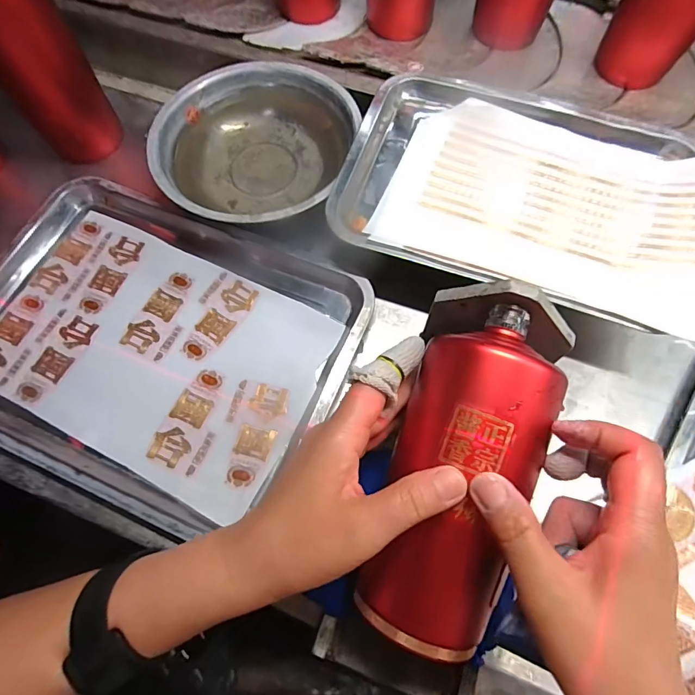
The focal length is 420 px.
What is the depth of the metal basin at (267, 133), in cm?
43.1
